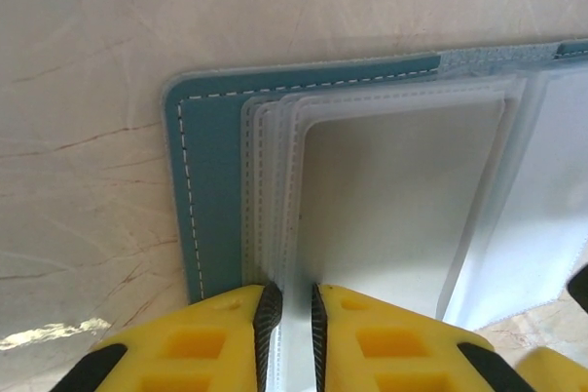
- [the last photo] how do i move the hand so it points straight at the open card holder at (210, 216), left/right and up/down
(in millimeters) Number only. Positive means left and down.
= 16, -28
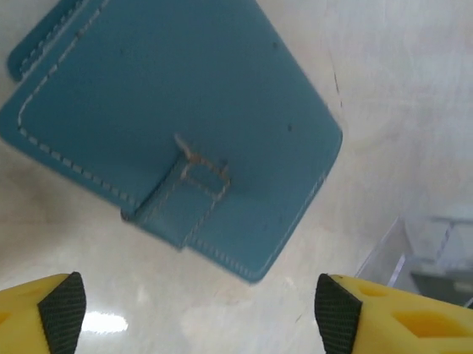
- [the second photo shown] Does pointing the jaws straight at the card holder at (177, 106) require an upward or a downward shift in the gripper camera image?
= up
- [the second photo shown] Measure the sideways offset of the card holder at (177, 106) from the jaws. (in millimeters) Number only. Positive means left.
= 6
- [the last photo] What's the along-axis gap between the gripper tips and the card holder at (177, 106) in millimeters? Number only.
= 18
